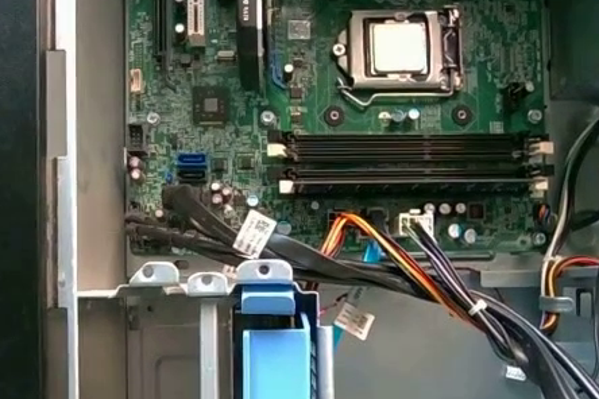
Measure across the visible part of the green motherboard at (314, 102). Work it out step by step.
Actual size ≈ 24.3 cm
Endpoints: (128, 102), (544, 102)
Size in pixels = 544 − 128 = 416 px
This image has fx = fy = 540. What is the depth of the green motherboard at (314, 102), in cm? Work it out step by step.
Depth = focal length × actual size ÷ size in pixels = 540 × 24.3 ÷ 416 = 31.5 cm
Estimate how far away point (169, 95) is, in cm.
30.7
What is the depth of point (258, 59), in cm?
24.7
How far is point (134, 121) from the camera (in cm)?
30.4
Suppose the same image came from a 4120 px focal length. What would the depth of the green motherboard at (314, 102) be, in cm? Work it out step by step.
Depth = focal length × actual size ÷ size in pixels = 4120 × 24.3 ÷ 416 = 240.7 cm
